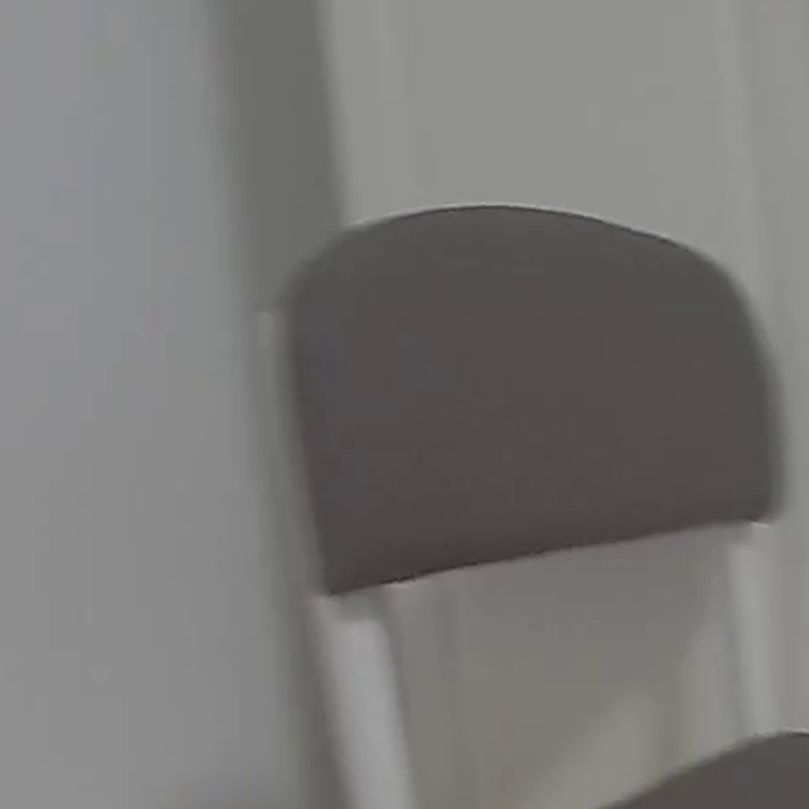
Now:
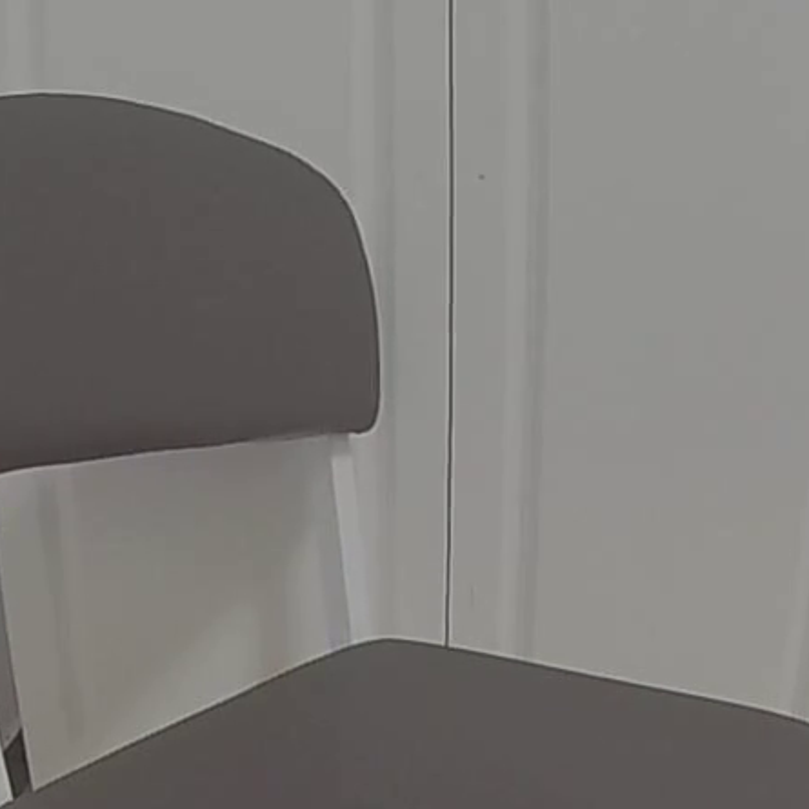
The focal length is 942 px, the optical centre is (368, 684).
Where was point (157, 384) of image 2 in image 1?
[571, 484]
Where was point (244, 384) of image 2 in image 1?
[652, 480]
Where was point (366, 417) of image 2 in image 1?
[768, 505]
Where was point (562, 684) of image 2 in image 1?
out of view
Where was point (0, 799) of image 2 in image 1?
out of view
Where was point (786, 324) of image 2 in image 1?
out of view
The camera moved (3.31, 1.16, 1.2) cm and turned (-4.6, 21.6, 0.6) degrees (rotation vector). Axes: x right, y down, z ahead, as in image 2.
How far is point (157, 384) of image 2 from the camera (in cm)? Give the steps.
Match in image 1: (571, 484)
Lens distortion: too large to triangulate
Estimated depth ≈ 51.3 cm
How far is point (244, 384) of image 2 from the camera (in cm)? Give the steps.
Match in image 1: (652, 480)
Lens distortion: too large to triangulate
Estimated depth ≈ 56.9 cm
